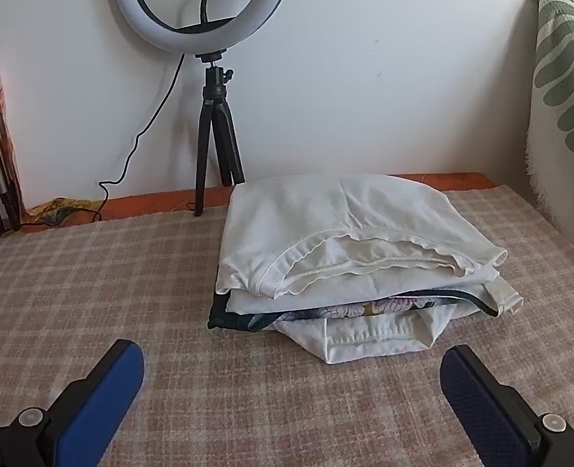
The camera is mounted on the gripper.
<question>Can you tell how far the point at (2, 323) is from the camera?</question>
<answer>318 mm</answer>
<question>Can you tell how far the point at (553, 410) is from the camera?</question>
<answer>215 mm</answer>
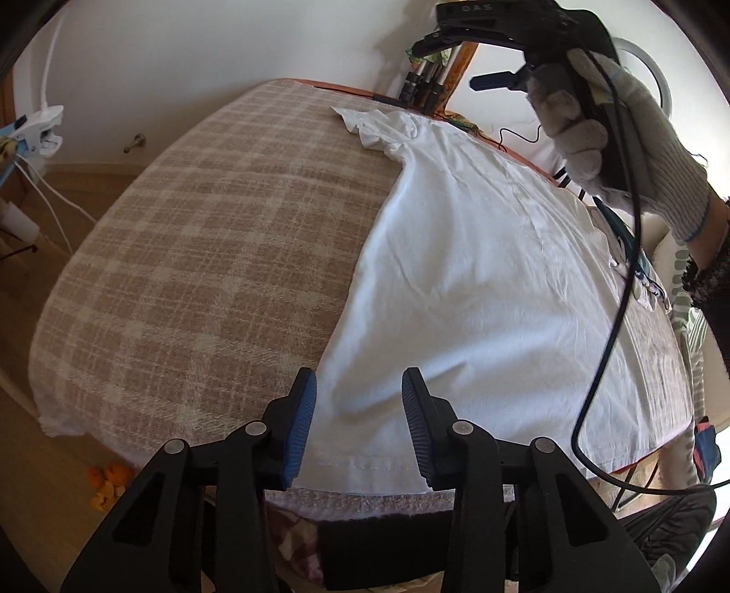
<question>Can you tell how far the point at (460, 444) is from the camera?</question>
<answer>68 mm</answer>
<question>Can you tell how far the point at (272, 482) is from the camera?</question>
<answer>62 mm</answer>
